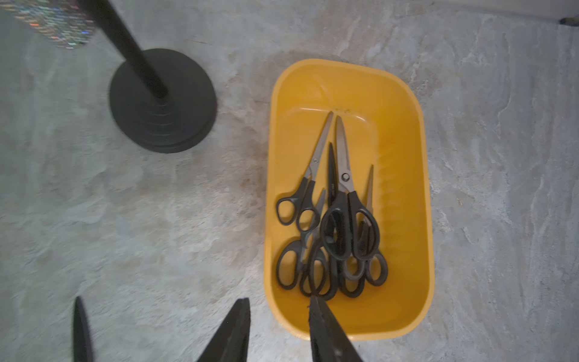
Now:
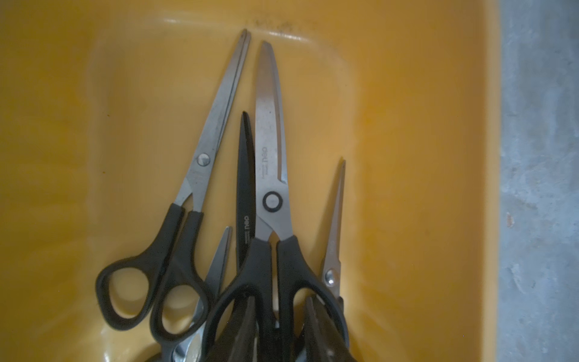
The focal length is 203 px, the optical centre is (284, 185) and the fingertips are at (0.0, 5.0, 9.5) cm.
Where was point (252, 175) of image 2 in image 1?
[335, 167]
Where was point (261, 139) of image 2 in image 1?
[339, 153]
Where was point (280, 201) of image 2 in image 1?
[349, 176]
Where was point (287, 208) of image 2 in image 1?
[351, 180]
